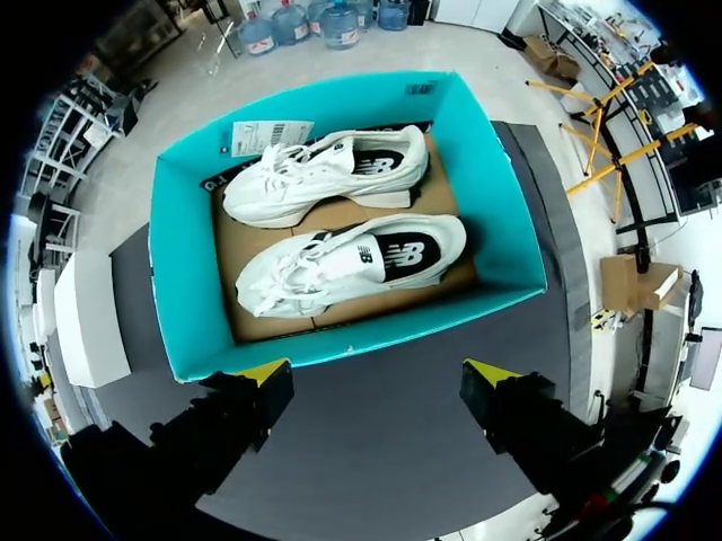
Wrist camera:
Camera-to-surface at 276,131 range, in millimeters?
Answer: Roughly 249 mm.
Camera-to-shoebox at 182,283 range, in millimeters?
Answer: Roughly 220 mm.
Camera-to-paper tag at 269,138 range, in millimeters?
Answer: Roughly 255 mm.
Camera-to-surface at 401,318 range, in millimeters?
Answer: Roughly 268 mm.
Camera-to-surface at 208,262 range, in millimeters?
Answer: Roughly 289 mm.
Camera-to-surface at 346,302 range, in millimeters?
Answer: Roughly 330 mm.
